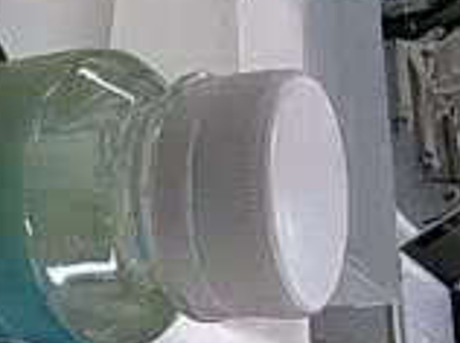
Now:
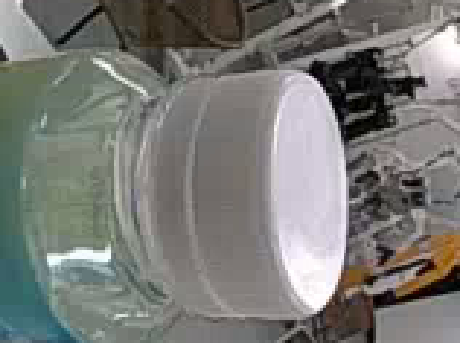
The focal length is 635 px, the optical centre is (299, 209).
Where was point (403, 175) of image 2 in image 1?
out of view
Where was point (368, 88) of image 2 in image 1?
out of view
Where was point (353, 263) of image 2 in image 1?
out of view
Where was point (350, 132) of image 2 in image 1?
out of view
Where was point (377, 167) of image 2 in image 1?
out of view
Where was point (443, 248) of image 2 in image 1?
out of view
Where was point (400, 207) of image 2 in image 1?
out of view
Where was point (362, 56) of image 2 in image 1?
out of view
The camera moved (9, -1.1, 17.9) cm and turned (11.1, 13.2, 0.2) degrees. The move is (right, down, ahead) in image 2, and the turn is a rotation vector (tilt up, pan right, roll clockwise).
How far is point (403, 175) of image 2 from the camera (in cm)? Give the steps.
Same point in image 1: out of view, so can't triangulate
Estimated depth ~ 428.9 cm
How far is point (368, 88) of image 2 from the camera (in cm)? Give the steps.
Same point in image 1: out of view, so can't triangulate
Estimated depth ~ 313.2 cm
